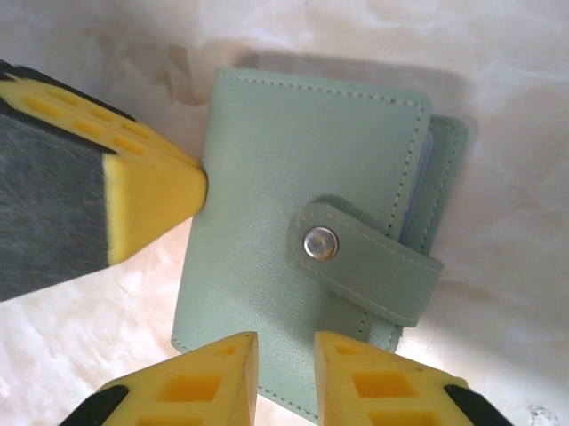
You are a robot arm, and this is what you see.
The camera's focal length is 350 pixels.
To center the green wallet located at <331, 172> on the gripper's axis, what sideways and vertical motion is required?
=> 0.5 inches to the right, then 1.6 inches up
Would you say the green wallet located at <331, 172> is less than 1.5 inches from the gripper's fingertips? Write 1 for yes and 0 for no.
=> 0
